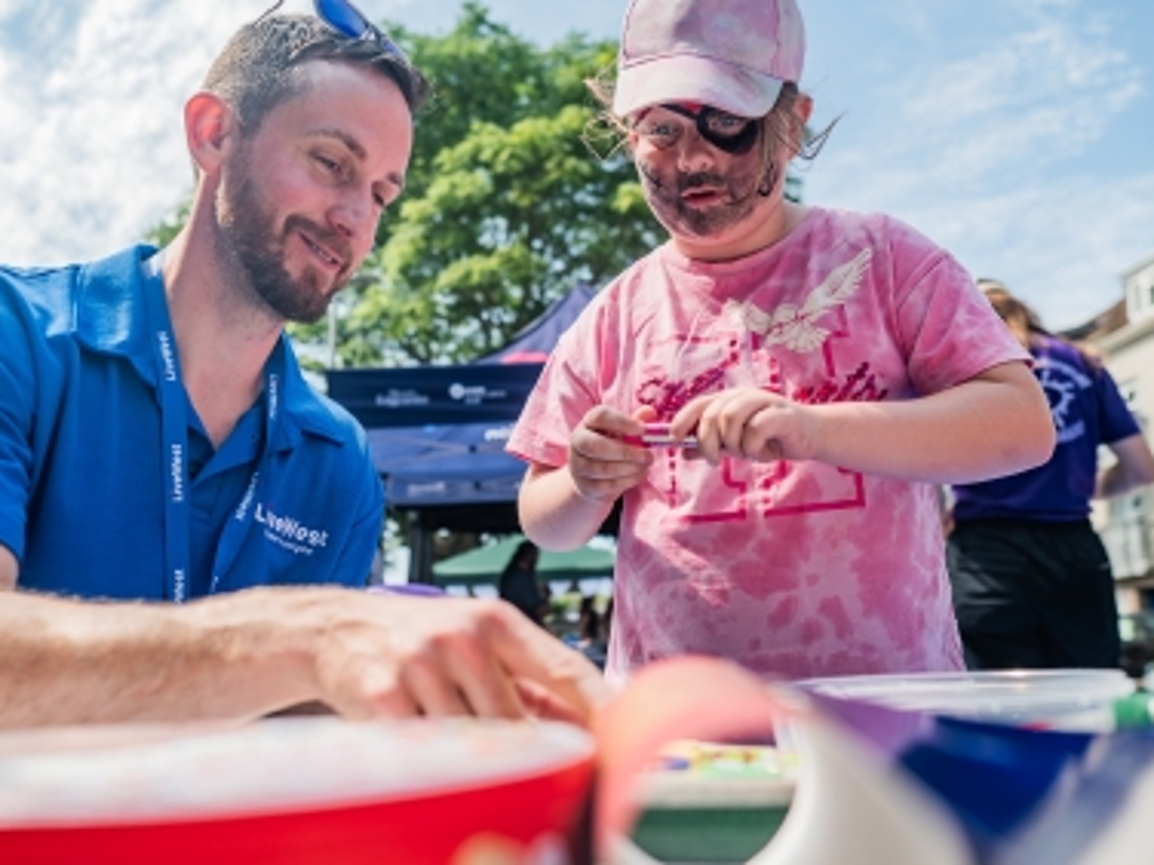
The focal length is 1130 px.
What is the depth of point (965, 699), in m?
0.654
